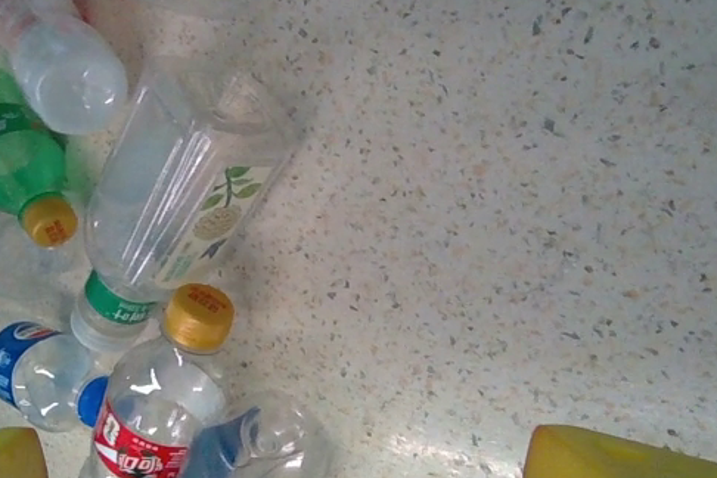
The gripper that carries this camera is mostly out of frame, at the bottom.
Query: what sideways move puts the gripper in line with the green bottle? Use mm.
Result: 164 left
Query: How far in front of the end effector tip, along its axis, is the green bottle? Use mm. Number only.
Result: 270
